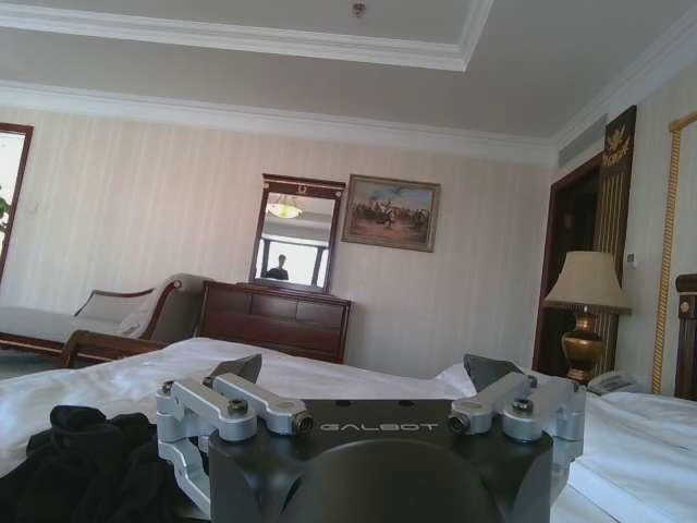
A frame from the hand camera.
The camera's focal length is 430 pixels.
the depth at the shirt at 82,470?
17.5 in
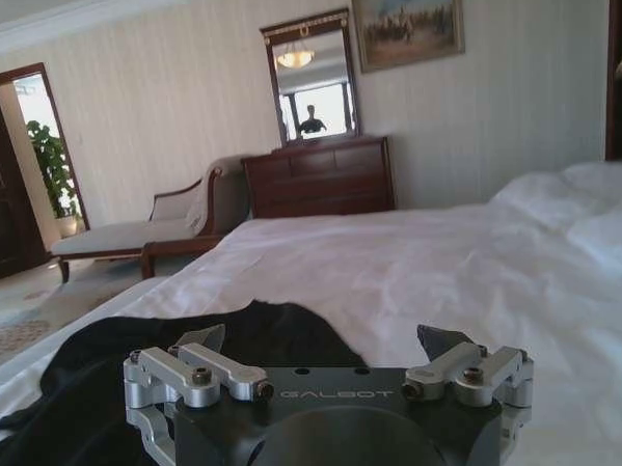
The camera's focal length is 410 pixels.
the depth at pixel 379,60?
129.0 in
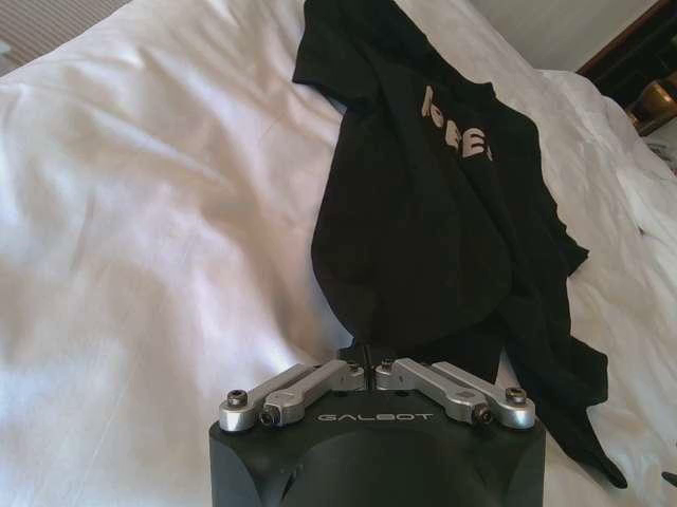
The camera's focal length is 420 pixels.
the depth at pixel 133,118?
11.1 in
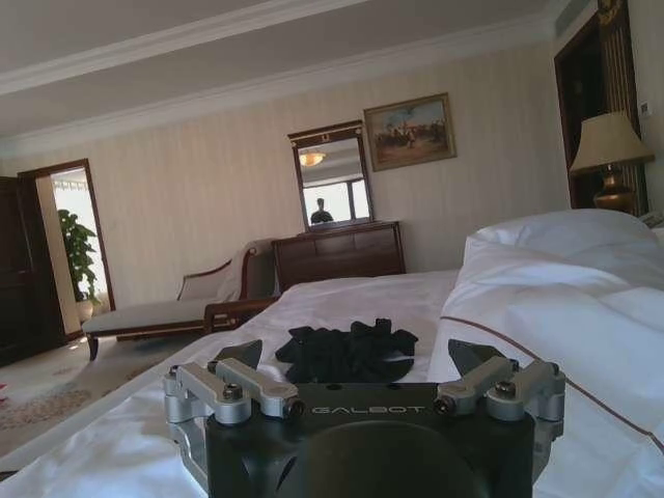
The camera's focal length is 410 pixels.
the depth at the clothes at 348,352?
32.2 in
